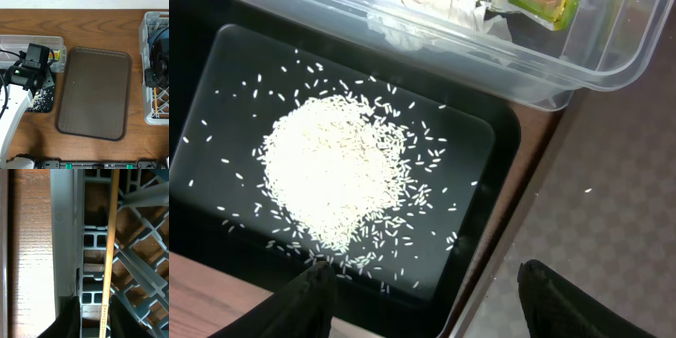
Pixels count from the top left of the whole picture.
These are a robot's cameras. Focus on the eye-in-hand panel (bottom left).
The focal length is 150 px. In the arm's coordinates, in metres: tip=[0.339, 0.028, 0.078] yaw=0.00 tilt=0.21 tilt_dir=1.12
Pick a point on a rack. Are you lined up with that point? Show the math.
Rack: pixel (66, 239)
Spot straight below the gripper: (85, 266)
Error right in the picture ≈ -0.014 m
Error up in the picture ≈ 0.045 m
Picture right, in the arm's axes = (cos(yaw), sin(yaw)) = (cos(0.00), sin(0.00)) = (1.000, 0.000)
Picture up, in the arm's axes = (-sin(yaw), cos(yaw)) = (0.000, 1.000)
Move = error right · picture right + error up · picture up = -0.014 · (1.000, 0.000) + 0.045 · (0.000, 1.000) = (-0.014, 0.045) m
New position = tip + move = (0.339, 0.028) + (-0.014, 0.045) = (0.325, 0.073) m
Distance to move = √((-0.014)² + 0.045²) = 0.047 m
Lined up (within 0.02 m)? 0.047 ≥ 0.02, so no
